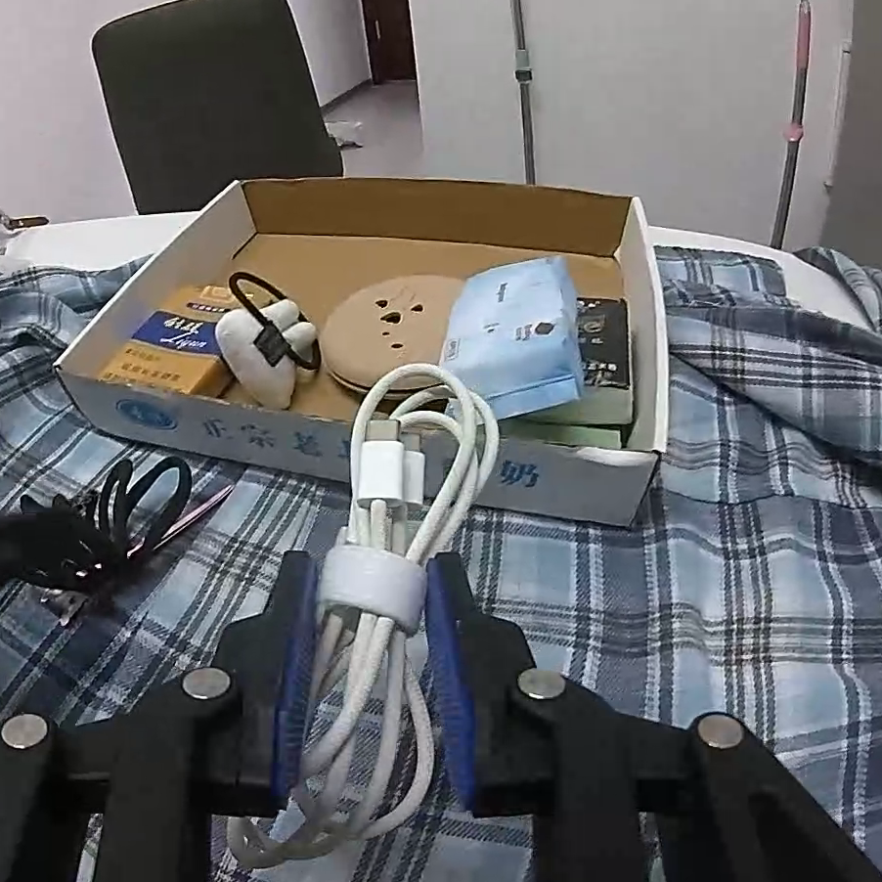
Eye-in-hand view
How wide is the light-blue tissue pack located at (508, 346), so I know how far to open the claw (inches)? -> 1.7 in
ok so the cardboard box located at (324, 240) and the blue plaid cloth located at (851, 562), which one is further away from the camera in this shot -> the cardboard box
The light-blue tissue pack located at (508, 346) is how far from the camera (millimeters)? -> 176 mm
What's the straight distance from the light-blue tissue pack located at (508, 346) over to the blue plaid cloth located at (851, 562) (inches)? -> 6.1 in
